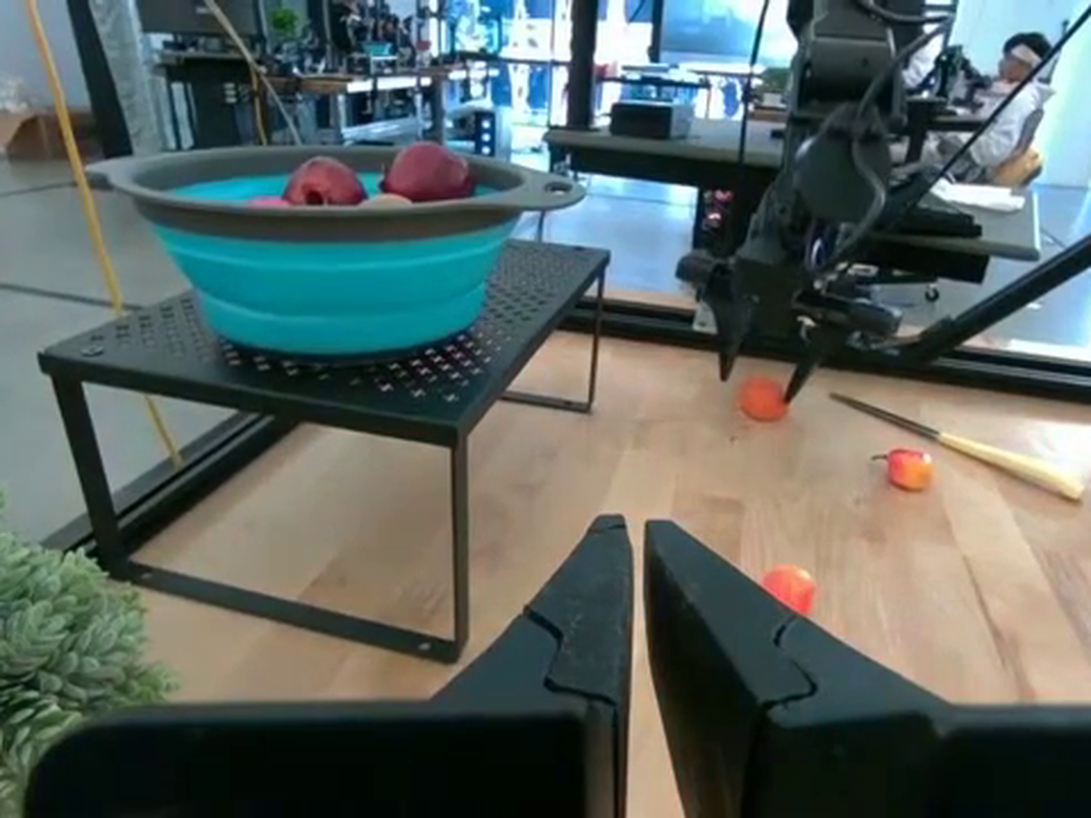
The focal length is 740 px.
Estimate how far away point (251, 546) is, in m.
0.439
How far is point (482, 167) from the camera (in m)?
0.421
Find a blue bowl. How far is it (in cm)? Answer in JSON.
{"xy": [342, 282], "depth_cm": 30.8}
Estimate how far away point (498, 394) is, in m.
0.348
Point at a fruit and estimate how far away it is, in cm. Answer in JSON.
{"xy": [428, 173], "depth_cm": 40.1}
